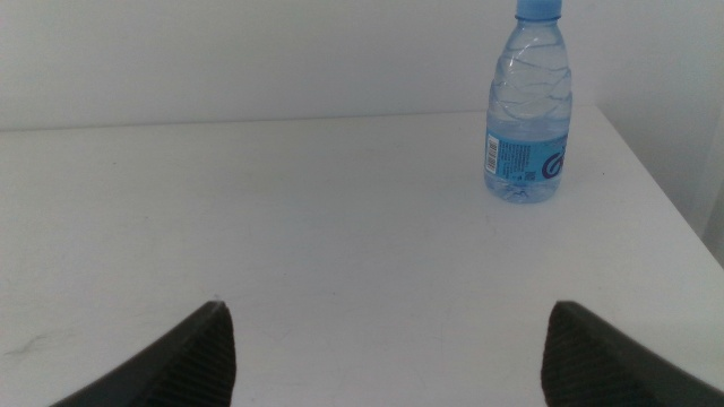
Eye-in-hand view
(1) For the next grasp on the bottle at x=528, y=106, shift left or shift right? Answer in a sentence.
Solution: In this image, the bottle at x=528, y=106 sits on the gripper's right.
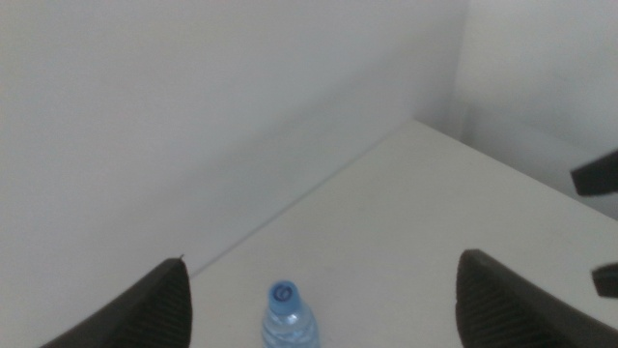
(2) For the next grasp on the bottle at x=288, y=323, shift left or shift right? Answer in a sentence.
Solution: In this image, the bottle at x=288, y=323 sits on the gripper's left.
